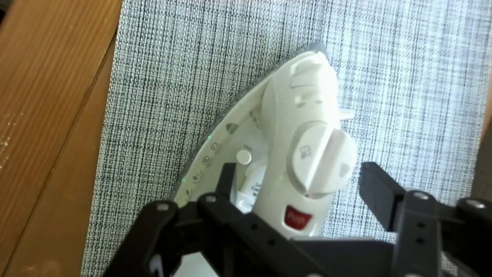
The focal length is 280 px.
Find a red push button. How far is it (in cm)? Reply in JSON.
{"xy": [296, 218], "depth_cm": 12.1}
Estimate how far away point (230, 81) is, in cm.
23.6
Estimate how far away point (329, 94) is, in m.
0.153
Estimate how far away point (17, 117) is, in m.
0.218
